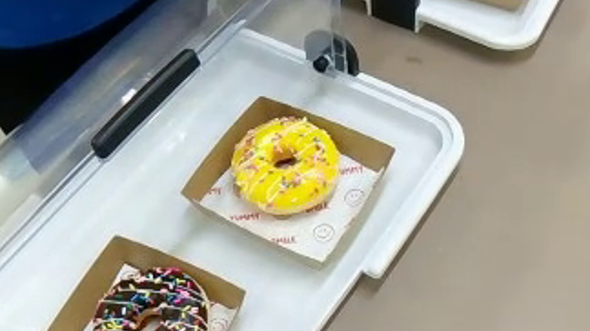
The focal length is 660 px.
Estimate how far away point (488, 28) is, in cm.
64.4
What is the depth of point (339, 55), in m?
0.596
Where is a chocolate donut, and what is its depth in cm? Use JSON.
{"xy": [150, 328], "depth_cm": 49.2}
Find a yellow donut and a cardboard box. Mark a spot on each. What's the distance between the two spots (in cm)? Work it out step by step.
Yellow donut: at (283, 160), depth ≈ 57.6 cm
Cardboard box: at (356, 146), depth ≈ 57.7 cm
Offset in the image plane ≈ 6.7 cm
Depth offset = 57.7 - 57.6 = 0.1 cm
Total distance = sqrt(offset in the image plane^2 + depth offset^2) = sqrt(6.7^2 + 0.1^2) = 6.7 cm
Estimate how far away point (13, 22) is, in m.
0.679
